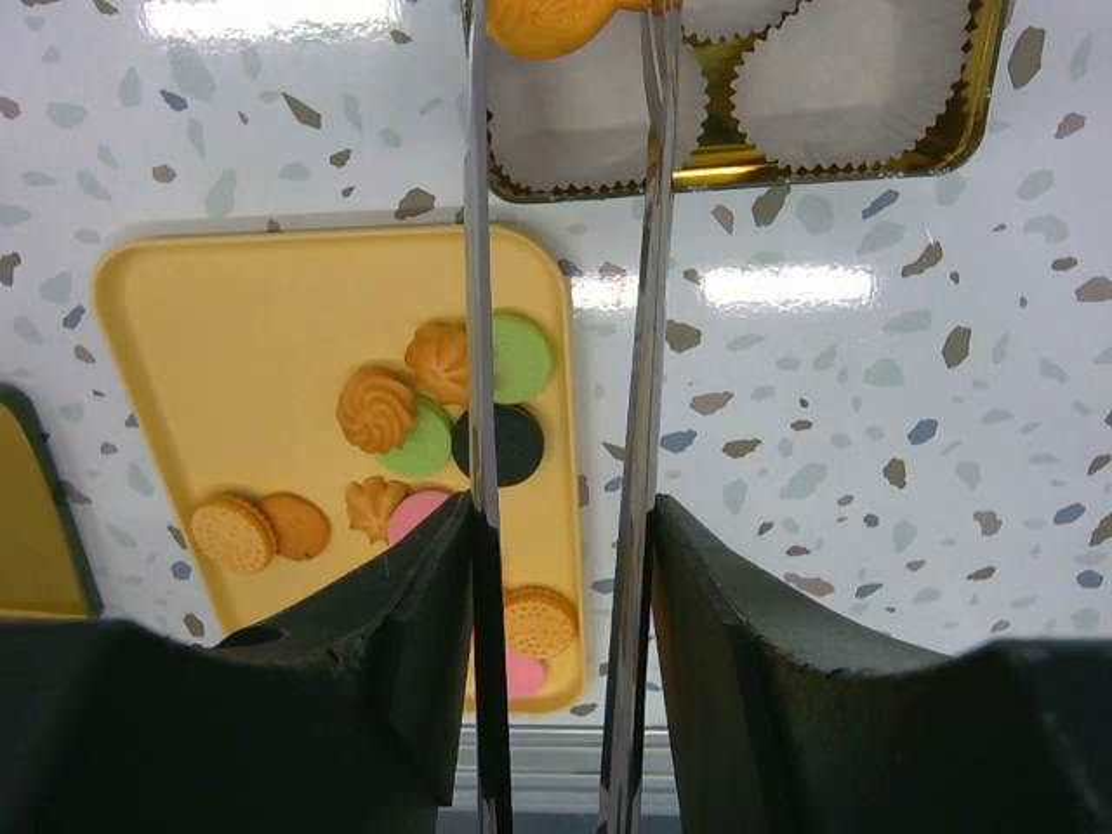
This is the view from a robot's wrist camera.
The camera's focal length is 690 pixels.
Teleop here, how wide is the orange cookie at <303, 529> so I can set the jaws?
Answer:
0.029 meters
Range to the black cookie at <518, 438>?
Answer:
0.333 meters
Before I do anything, I need to know how wide the orange swirl at <376, 403> is.
Answer:
0.036 meters
Estimate the distance from the camera to the paper cup at <852, 82>.
Answer:
0.261 meters
The orange swirl at <376, 403> or the orange cookie at <303, 529>: which one is nearer the camera?
Answer:
the orange swirl
